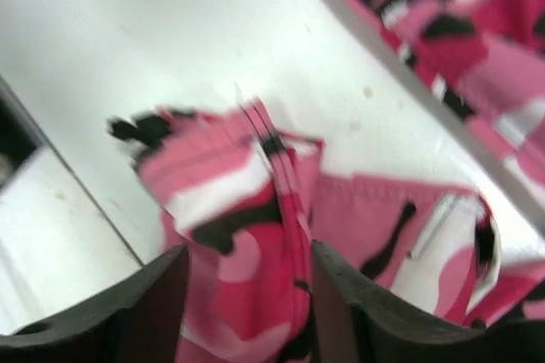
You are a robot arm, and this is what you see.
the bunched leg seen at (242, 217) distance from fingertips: 11.1 cm
